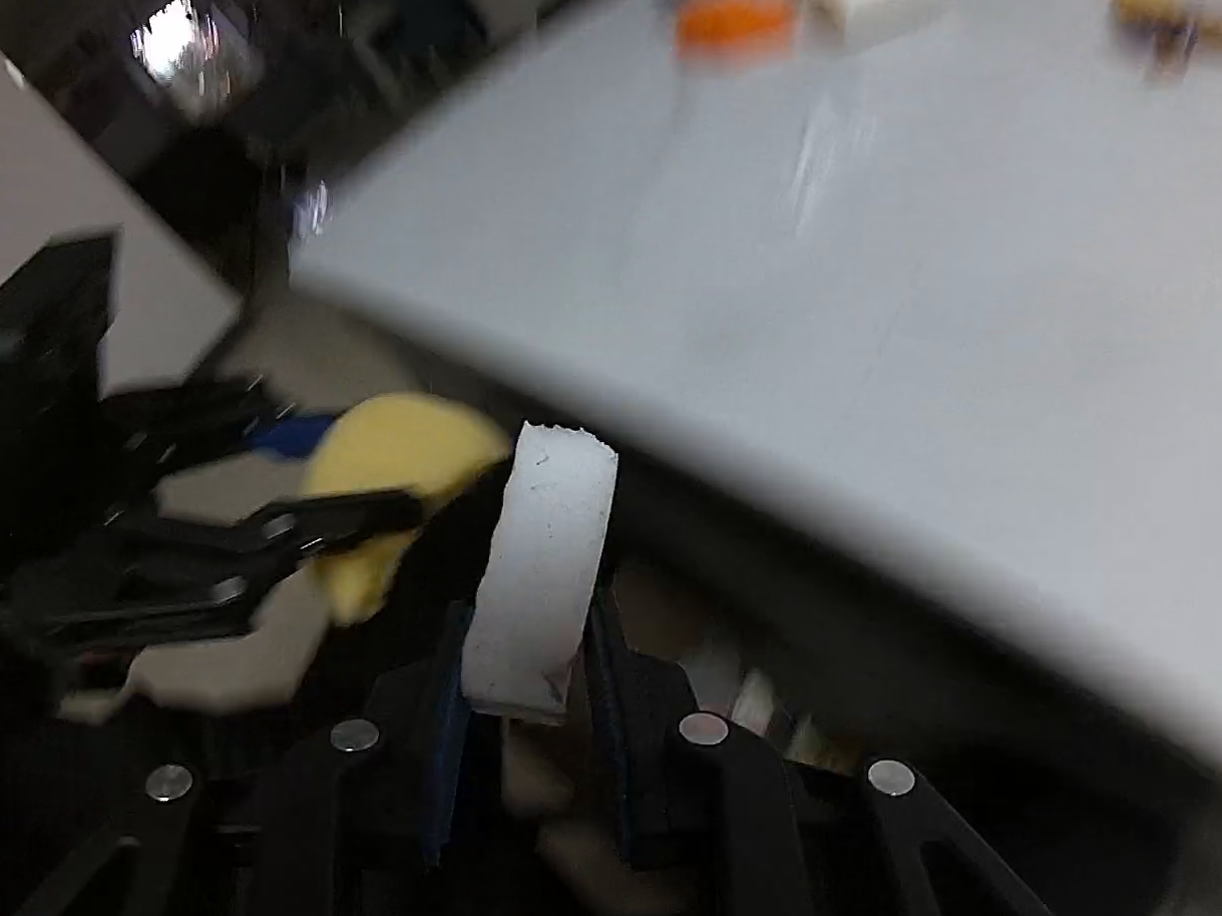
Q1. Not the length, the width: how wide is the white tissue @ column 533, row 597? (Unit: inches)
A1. 0.7 inches

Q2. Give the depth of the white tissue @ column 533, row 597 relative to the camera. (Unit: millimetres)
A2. 107 millimetres

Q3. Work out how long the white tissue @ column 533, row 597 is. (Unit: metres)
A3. 0.055 metres

